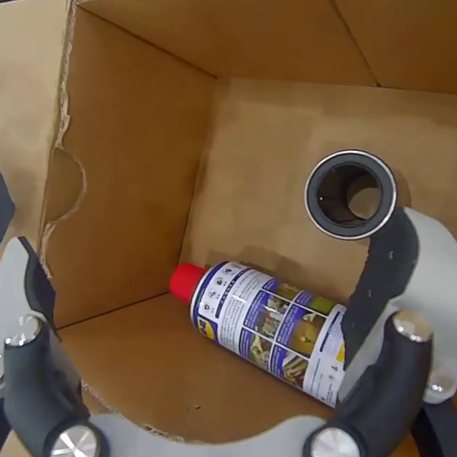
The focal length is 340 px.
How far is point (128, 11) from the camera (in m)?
0.192
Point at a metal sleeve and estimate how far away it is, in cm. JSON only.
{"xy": [350, 194], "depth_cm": 24.3}
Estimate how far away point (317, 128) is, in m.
0.268
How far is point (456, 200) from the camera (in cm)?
21.8
